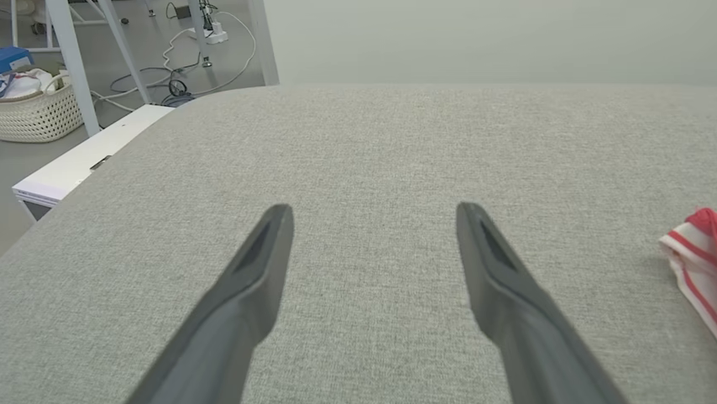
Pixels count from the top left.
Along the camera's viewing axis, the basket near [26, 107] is 44.8 inches out.
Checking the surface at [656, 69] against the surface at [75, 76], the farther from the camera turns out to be the surface at [75, 76].
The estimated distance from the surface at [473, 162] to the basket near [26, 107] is 53.4 inches.
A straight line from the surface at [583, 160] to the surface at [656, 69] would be 18.4 inches long.
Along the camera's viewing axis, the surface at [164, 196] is 12.7 inches out.
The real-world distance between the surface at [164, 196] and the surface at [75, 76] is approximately 36.2 inches.
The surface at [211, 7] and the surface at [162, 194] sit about 90.2 inches from each other.
